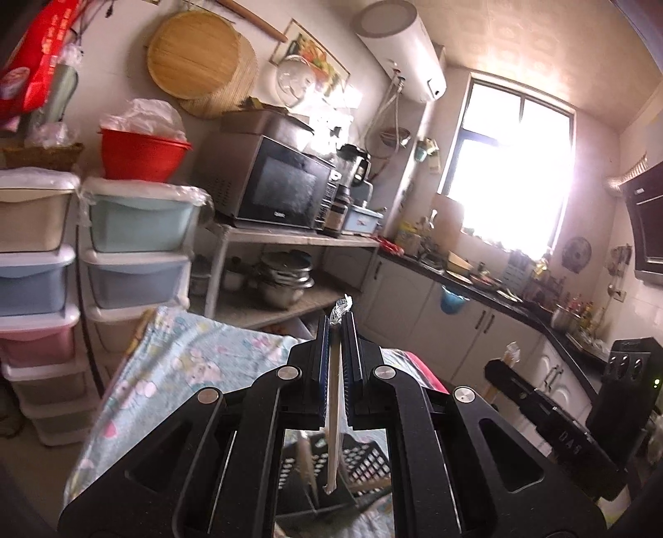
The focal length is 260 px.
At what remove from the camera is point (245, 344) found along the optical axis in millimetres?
569

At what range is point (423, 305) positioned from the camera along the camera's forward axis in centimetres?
152.4

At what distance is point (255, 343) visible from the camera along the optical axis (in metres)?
0.584

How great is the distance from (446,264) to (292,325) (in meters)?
1.220

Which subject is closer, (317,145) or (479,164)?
(317,145)

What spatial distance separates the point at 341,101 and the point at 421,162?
0.966 m

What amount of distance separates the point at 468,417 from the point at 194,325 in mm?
617

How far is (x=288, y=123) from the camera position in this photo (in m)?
0.692

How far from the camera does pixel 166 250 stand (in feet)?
1.918

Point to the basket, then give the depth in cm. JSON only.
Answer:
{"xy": [364, 459], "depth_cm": 27.1}

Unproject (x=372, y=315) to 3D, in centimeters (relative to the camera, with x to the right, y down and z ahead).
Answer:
(28.4, 34.6, 170.4)

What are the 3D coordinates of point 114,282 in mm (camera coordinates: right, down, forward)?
(-534, 46, 464)

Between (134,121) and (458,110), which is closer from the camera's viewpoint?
(134,121)

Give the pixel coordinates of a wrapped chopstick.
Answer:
[334,418]

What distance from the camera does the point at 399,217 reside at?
2.053 m

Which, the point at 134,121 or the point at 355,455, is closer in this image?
the point at 355,455

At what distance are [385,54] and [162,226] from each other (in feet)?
4.989

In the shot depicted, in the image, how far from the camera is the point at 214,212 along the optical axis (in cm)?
66.5

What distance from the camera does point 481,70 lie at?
156.8 centimetres
